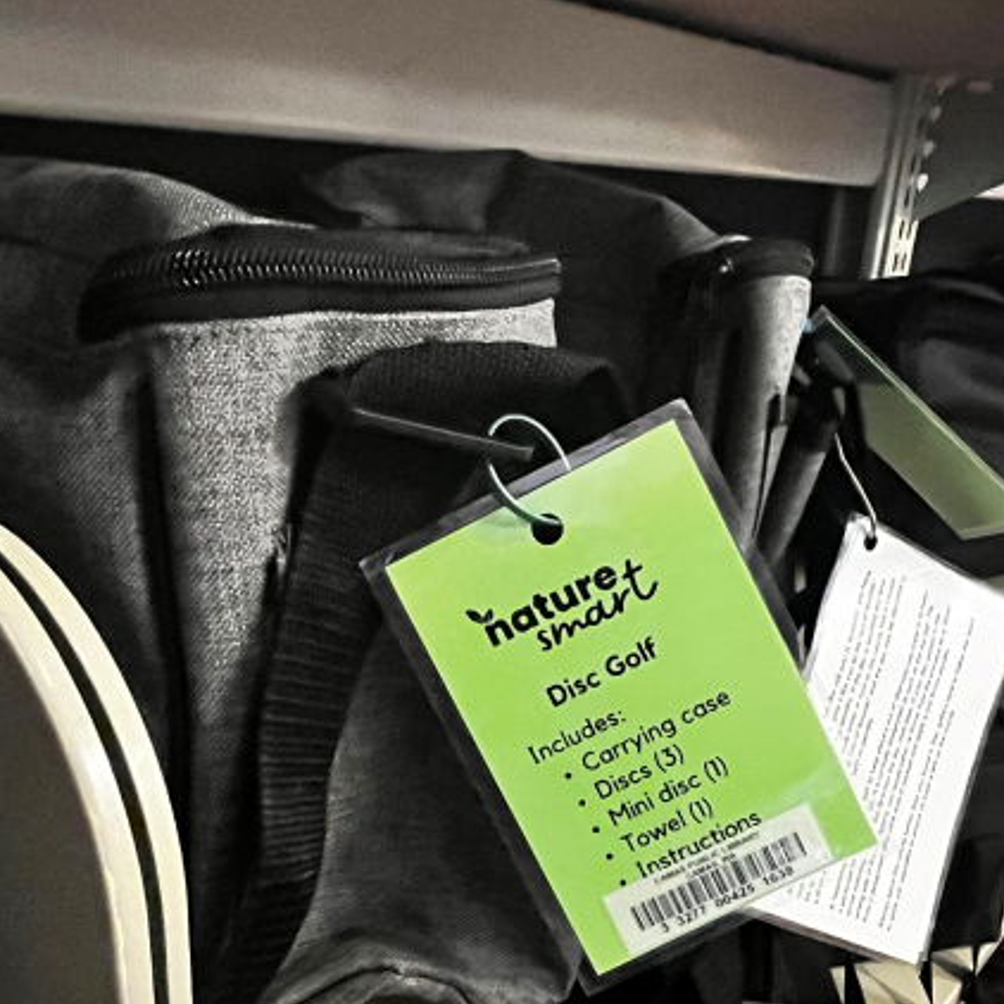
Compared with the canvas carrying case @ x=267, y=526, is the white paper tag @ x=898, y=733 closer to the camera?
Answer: no
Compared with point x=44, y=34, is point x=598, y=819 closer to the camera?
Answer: yes
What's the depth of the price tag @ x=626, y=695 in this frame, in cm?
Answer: It's about 38.5 cm away.
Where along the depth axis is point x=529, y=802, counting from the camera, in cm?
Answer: Estimated at 38.7 cm.
